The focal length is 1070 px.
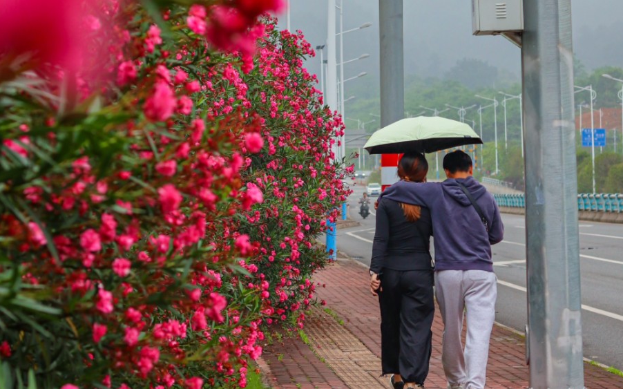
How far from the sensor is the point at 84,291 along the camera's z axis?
2576mm

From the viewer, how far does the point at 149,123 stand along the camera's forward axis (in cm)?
242

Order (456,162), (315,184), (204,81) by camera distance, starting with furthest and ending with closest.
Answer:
(315,184), (456,162), (204,81)

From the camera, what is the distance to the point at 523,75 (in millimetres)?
7513

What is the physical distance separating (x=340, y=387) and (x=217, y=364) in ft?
14.2

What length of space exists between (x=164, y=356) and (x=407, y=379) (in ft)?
14.9

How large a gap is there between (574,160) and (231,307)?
11.5 ft

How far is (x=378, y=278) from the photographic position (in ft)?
25.0

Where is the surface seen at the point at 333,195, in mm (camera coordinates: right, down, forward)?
(260, 17, 12761)

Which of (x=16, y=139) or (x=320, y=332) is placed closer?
(x=16, y=139)

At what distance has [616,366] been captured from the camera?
1027 centimetres

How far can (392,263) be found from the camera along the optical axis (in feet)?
24.7

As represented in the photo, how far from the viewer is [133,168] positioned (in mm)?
2491

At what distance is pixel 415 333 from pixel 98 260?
16.5 ft

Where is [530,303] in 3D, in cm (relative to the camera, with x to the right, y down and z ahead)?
(151, 75, 736)

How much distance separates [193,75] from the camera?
14.2 feet

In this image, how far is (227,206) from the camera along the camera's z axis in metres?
4.88

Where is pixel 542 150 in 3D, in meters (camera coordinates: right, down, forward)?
(1.60, -0.30, 7.37)

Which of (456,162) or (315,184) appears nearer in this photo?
(456,162)

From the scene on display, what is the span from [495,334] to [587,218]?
3707 cm

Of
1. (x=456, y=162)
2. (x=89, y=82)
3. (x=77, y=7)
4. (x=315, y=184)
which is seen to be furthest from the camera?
(x=315, y=184)

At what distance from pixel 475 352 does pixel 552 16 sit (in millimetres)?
2364

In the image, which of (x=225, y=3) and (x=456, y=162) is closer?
(x=225, y=3)
